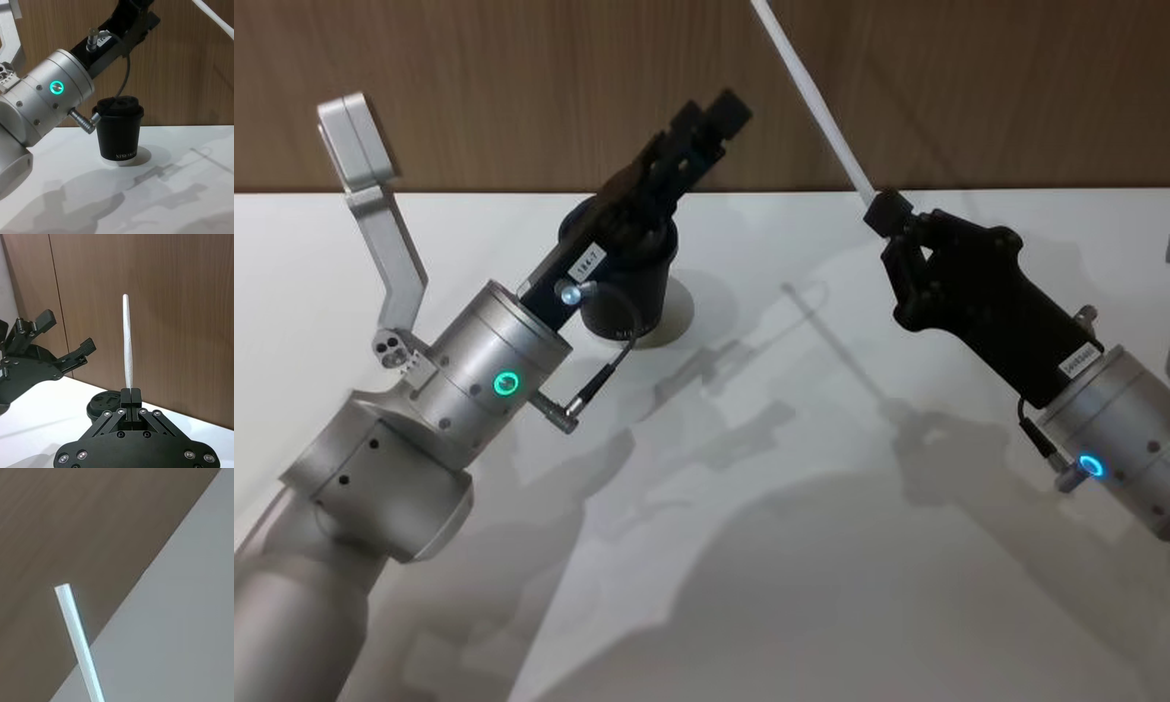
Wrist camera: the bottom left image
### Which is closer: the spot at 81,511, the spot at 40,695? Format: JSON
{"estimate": "spot at 81,511"}

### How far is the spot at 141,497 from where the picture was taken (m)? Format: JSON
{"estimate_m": 0.618}

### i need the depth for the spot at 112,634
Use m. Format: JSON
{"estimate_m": 0.729}

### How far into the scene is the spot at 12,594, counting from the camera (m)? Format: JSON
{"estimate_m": 0.508}

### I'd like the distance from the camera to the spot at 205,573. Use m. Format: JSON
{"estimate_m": 0.685}

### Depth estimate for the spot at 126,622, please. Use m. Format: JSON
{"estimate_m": 0.723}

